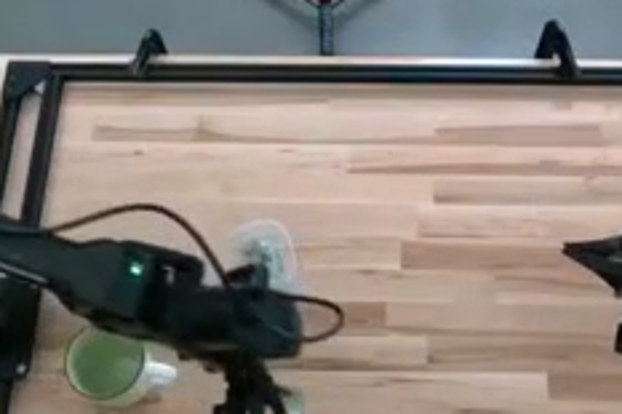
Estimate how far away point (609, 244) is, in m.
0.890
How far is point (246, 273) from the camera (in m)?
0.891
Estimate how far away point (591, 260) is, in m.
0.890
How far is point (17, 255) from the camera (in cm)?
69.2
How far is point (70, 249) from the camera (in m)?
0.715
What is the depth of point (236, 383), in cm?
84.2
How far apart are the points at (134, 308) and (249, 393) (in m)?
0.164
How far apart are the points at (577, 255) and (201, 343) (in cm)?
40.4
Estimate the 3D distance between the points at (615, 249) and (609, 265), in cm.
1.8
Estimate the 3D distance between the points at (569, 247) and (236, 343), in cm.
37.9
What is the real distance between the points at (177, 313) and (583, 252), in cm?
42.7
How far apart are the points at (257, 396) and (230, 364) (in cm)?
4.1
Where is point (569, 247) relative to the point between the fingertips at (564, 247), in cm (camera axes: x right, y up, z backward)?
0.4, 0.0, 0.6
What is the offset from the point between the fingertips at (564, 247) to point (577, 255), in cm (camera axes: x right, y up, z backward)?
1.1, -0.8, 1.1
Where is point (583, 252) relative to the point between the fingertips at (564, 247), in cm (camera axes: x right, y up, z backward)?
1.7, -0.5, 1.2
